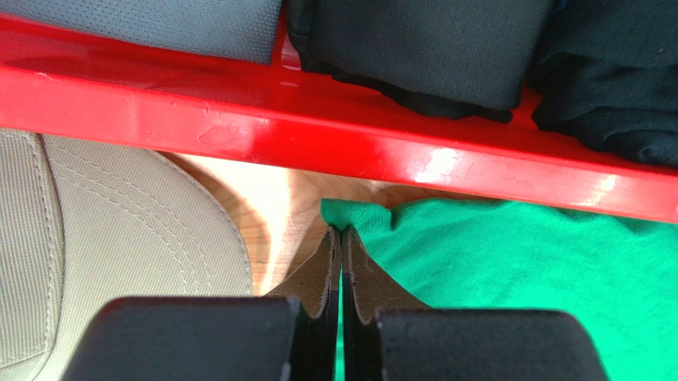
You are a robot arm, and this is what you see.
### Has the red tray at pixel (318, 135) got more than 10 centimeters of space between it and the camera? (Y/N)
N.

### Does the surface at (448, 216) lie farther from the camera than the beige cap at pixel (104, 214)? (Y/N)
Y.

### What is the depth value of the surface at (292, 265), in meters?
Roughly 0.184 meters.

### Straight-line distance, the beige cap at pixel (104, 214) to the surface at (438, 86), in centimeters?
Roughly 14.2 centimeters.

